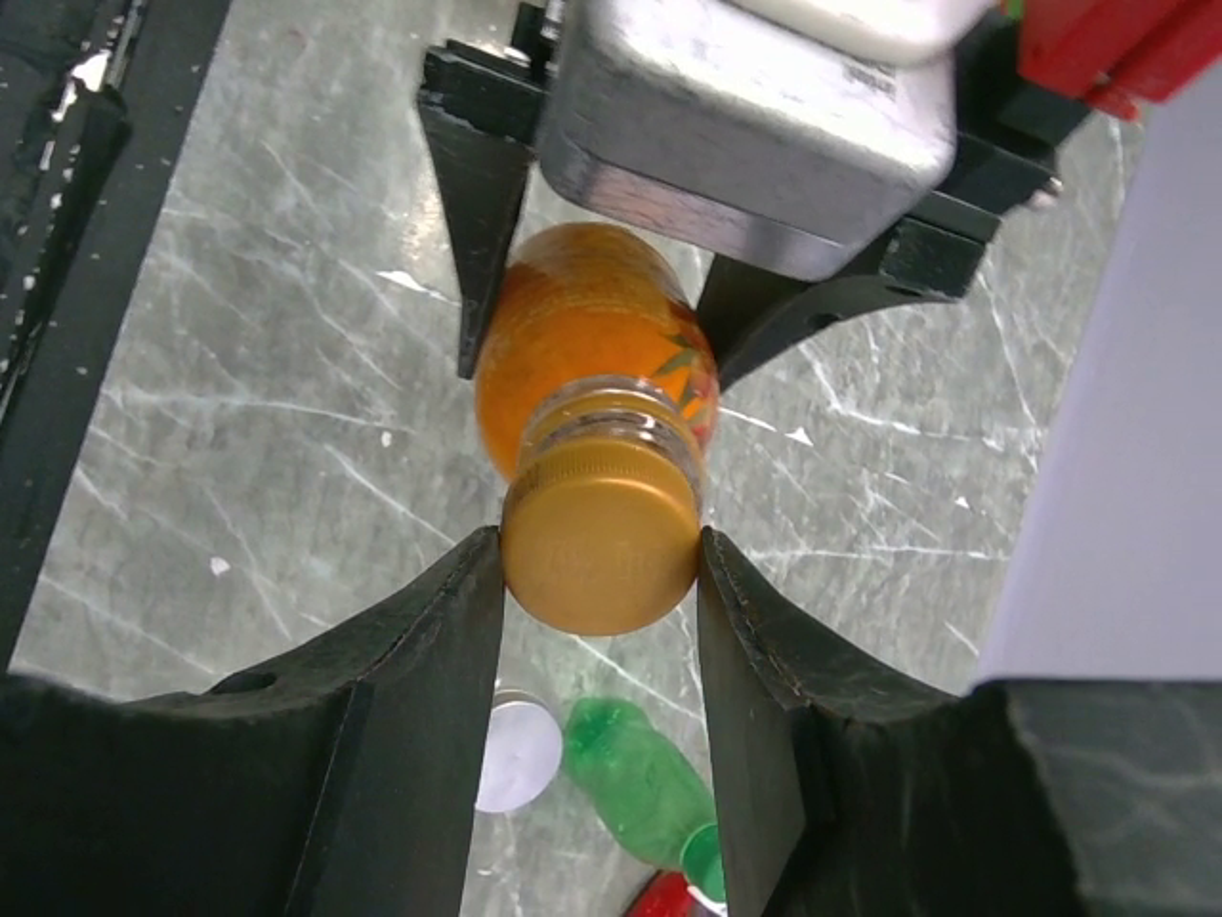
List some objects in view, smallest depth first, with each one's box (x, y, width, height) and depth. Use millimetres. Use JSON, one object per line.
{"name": "white bottle cap", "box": [475, 690, 88, 124], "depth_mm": 338}
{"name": "green plastic bottle", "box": [561, 697, 165, 205], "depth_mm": 413}

